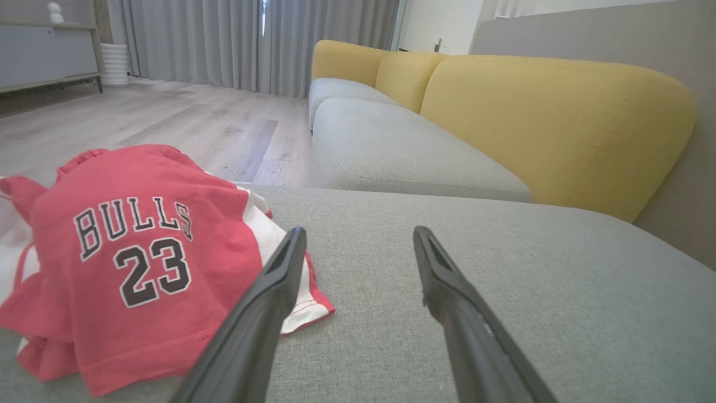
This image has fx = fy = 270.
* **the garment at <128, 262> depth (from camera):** 14.2 centimeters
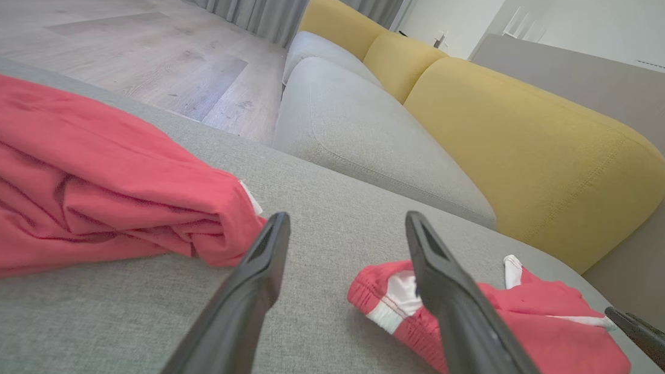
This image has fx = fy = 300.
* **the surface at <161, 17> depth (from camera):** 208.2 centimeters
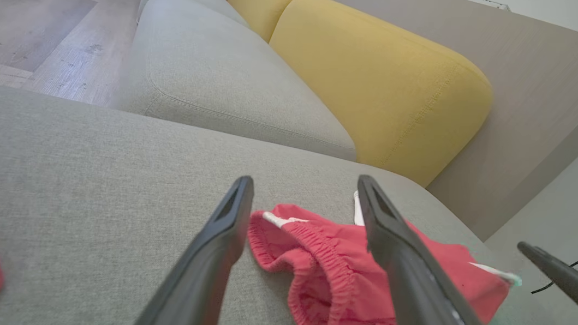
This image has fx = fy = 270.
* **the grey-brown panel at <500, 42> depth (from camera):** 80.5 centimeters
